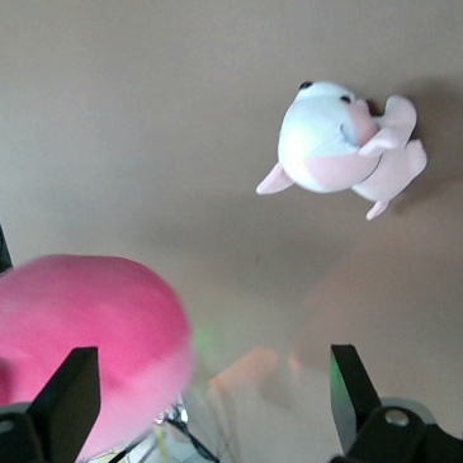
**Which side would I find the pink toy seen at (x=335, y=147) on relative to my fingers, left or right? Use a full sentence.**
To grasp the pink toy seen at (x=335, y=147), the jaws have to slide right.

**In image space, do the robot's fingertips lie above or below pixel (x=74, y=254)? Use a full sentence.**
The robot's fingertips appear below pixel (x=74, y=254) in the image.

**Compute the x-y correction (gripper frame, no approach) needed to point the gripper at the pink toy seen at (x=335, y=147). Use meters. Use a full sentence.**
The alignment correction needed for the pink toy seen at (x=335, y=147) in the tool frame is 0.098 meters to the right and 0.057 meters up.

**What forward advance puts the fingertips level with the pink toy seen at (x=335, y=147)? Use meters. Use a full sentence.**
Measured along the approach axis, the fingertips are short of the pink toy seen at (x=335, y=147) by 0.309 meters.

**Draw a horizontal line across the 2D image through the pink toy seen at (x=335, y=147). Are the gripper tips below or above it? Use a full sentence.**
The gripper tips appear below the pink toy seen at (x=335, y=147) in the 2D image.

